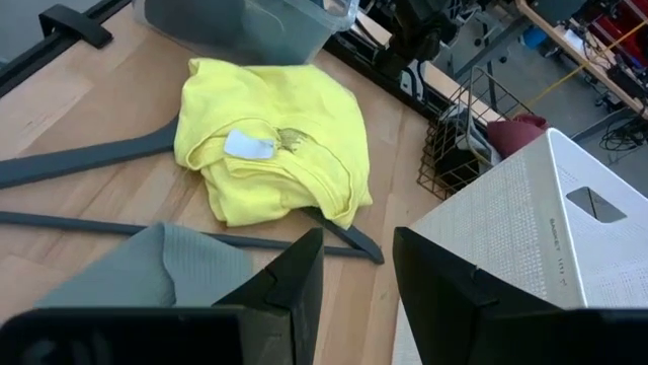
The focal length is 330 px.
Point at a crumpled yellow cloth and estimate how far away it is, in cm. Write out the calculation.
Location: (273, 137)
Edge pixels: (174, 142), (366, 143)
Apparent size = √((366 − 174)² + (143 − 142)²) = 192 px
Actual size ≈ 22.4 cm
Distance from the camera = focal length × actual size ÷ apparent size = 330 × 22.4 ÷ 192 = 38.5 cm
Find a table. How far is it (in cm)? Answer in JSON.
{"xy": [101, 195], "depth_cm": 29.6}
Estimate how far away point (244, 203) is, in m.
0.327
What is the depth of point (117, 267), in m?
0.275
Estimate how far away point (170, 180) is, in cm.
33.5
